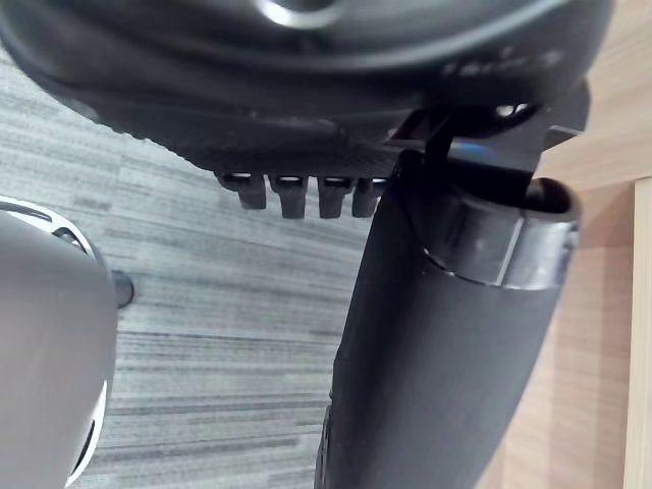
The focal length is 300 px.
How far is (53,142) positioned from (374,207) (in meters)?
0.60

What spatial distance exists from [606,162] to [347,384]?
0.46 metres

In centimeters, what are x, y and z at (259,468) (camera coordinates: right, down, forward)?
(-15.3, 40.6, 59.4)

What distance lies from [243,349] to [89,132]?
450 mm

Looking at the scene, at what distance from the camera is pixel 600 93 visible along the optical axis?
28.5 cm

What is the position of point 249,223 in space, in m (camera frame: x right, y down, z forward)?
(-0.174, -0.075, 0.595)

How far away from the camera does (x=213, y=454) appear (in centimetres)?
55.8

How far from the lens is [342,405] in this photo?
63 mm

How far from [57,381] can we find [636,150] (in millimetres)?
540

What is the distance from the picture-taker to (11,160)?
443 millimetres

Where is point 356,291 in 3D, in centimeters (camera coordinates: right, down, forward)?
(0.4, 0.6, 6.3)

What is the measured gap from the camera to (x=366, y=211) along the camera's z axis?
0.397ft

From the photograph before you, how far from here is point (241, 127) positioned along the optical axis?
54mm

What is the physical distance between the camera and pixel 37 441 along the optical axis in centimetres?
13.8

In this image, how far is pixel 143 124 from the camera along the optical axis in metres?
0.05

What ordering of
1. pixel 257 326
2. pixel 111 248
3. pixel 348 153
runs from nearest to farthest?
pixel 348 153 < pixel 111 248 < pixel 257 326

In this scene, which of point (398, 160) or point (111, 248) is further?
point (111, 248)

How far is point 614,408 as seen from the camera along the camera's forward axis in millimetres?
615

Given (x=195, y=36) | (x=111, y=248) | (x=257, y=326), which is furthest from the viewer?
(x=257, y=326)

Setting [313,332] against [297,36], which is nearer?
[297,36]

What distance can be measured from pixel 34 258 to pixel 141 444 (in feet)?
1.67

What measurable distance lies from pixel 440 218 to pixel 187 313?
584 millimetres

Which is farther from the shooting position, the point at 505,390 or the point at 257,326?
the point at 257,326
